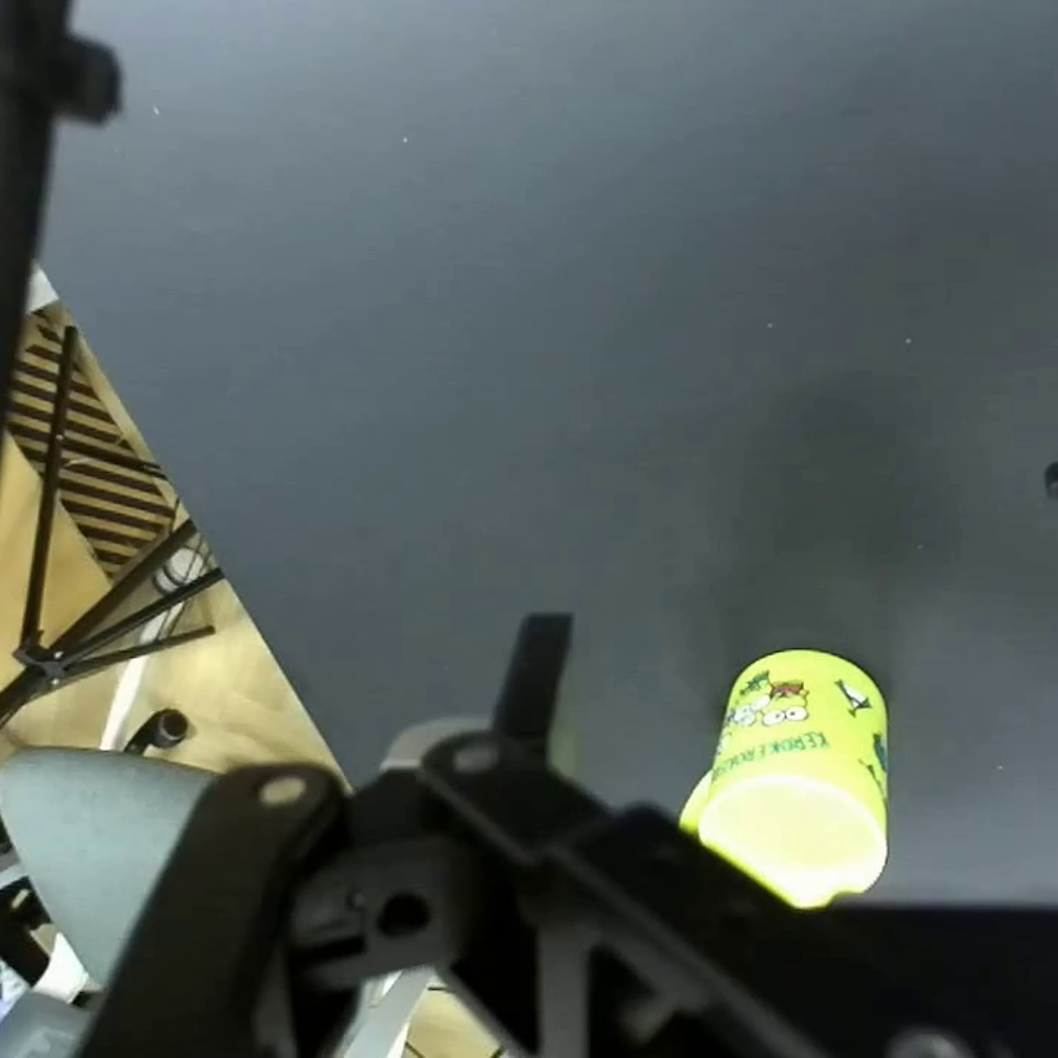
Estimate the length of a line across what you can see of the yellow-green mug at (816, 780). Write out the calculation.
True size ≈ 8.6 cm
Edge pixels: (719, 742), (885, 808)
Size in the image = √((885 − 719)² + (808 − 742)²) = 179 px
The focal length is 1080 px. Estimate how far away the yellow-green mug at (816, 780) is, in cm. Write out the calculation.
Distance = focal length × true size / size in the image = 1080 × 8.6 / 179 = 51.9 cm
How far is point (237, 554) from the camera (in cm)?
62.0
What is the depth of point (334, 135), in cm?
47.5
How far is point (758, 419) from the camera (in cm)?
50.8
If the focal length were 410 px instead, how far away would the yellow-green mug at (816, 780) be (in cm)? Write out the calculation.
Distance = focal length × true size / size in the image = 410 × 8.6 / 179 = 19.7 cm
